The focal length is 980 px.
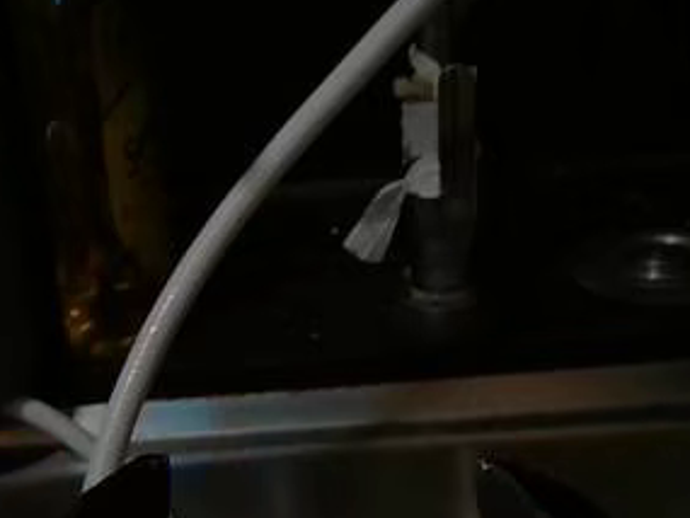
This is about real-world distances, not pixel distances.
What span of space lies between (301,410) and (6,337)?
130 millimetres

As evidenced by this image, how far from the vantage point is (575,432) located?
1.343ft

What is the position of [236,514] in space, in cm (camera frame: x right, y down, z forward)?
(-4.6, 10.9, 40.7)

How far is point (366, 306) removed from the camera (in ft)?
1.550

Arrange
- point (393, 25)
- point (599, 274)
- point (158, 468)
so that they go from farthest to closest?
point (599, 274) → point (393, 25) → point (158, 468)

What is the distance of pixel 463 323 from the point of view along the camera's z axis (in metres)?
0.453

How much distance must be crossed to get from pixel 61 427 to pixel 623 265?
0.271m

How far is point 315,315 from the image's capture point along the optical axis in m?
0.470

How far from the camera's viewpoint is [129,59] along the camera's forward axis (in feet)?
1.355

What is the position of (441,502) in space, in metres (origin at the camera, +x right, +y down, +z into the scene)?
(0.041, 0.103, 0.410)

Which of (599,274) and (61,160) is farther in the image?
(599,274)

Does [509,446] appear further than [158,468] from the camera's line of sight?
Yes

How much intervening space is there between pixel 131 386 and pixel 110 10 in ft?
0.555

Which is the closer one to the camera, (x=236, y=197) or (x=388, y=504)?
(x=236, y=197)

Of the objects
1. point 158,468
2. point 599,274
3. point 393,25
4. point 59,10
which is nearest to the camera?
point 158,468

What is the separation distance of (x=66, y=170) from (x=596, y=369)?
0.243m

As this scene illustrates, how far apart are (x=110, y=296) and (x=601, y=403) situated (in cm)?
21.8

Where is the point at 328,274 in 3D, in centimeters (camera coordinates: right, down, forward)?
(-0.9, 0.8, 50.0)

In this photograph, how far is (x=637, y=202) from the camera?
0.502 metres

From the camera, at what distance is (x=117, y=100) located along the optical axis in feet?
1.342

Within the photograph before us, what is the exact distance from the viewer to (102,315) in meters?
0.434

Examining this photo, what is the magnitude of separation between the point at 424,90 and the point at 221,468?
0.183m

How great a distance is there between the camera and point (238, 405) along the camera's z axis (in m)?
0.421
